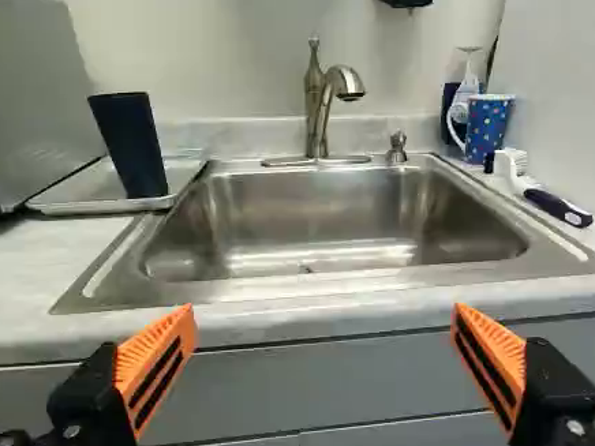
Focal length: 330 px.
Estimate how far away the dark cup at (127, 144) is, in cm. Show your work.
True size ≈ 7.5 cm
Edge pixels: (110, 149), (157, 138)
Size in pixels = sqrt((157 - 110)^2 + (149 - 138)^2) = 48 px
Distance from the camera = focal length * true size / size in pixels = 330 * 7.5 / 48 = 51.6 cm
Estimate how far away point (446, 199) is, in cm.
67.5
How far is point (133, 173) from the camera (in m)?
0.549
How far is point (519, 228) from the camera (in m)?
0.469
